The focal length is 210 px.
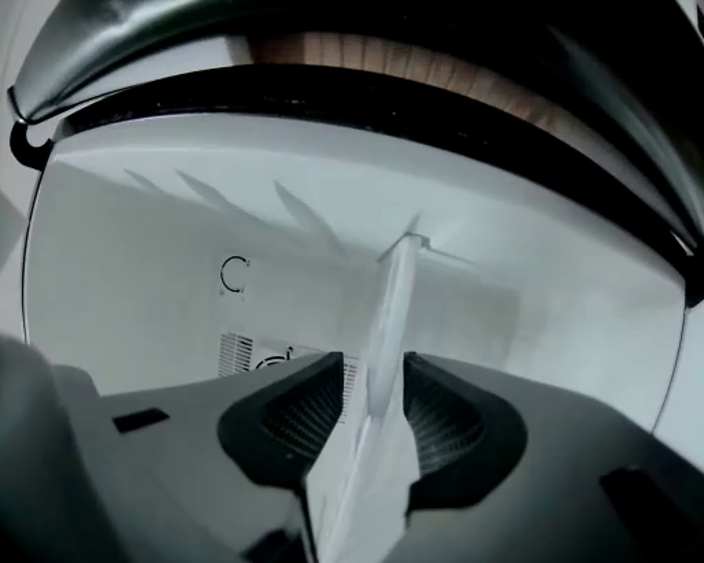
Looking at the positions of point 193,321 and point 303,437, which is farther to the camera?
point 193,321

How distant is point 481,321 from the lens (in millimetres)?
229

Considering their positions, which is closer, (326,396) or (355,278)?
(326,396)

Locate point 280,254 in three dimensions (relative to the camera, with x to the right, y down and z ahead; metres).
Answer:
(-0.087, -0.032, 0.243)

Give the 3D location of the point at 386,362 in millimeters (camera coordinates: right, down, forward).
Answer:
(17, 40, 99)

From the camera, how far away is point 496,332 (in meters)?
0.23

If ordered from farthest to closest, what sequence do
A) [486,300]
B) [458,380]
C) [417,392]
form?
1. [486,300]
2. [417,392]
3. [458,380]

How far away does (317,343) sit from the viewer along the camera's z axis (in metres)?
0.25

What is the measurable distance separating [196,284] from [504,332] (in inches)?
15.86

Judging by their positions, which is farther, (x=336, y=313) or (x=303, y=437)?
(x=336, y=313)

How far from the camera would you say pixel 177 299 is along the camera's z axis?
249mm

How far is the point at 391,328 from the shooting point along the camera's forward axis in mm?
96

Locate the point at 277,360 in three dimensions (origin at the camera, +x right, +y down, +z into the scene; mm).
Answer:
(-92, 100, 248)

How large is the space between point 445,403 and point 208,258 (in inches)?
11.58

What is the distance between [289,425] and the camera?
0.233 feet

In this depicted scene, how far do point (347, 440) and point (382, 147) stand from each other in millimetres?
322

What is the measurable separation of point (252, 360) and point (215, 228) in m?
0.18

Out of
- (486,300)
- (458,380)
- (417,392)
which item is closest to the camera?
(458,380)

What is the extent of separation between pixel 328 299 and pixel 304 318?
0.04 metres

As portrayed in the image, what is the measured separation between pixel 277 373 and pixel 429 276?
19.6 cm

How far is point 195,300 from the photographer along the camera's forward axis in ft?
0.82

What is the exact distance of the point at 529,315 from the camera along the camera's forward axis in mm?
186

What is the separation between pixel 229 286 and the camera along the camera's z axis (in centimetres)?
24.9
